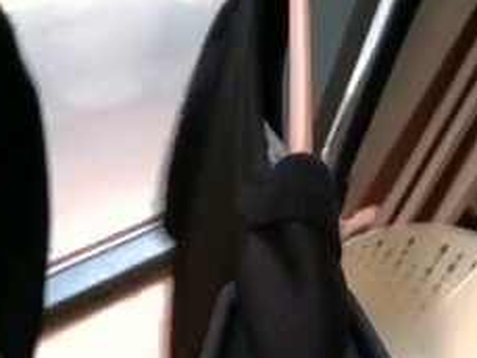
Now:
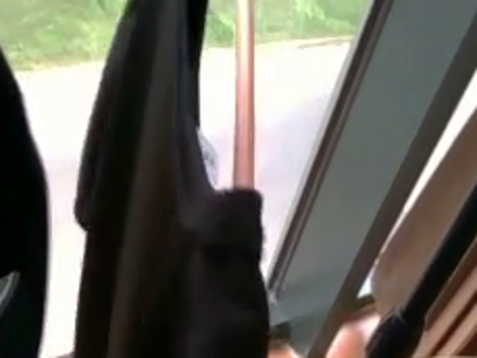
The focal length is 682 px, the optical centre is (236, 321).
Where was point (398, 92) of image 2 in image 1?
out of view
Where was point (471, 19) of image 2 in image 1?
out of view
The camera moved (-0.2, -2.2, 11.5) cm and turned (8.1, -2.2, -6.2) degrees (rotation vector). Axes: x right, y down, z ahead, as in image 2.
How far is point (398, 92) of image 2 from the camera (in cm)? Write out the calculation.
Match in image 1: out of view, so can't triangulate
Estimated depth ≈ 84.5 cm
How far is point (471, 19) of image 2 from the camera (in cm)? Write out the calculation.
Match in image 1: out of view, so can't triangulate
Estimated depth ≈ 74.3 cm
